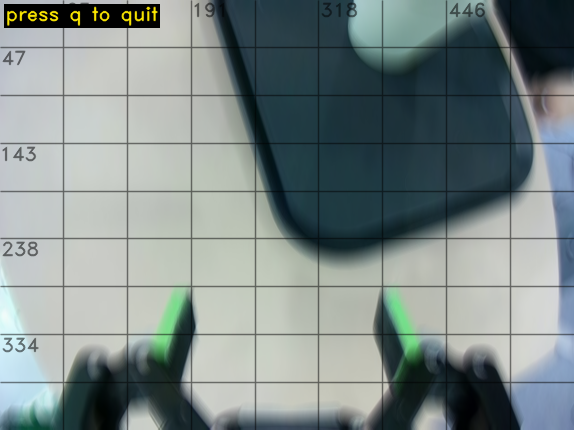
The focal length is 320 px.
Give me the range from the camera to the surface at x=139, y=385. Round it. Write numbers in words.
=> Eight centimetres
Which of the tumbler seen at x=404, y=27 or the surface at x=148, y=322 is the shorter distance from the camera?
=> The tumbler seen at x=404, y=27
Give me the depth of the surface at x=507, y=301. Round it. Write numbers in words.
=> Twenty-eight centimetres
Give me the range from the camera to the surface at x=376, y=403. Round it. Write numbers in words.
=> Twenty-eight centimetres
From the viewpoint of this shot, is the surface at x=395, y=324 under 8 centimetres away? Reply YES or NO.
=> NO
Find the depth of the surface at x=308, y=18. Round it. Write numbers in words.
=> Twenty-five centimetres
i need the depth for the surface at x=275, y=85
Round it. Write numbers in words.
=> Twenty-five centimetres
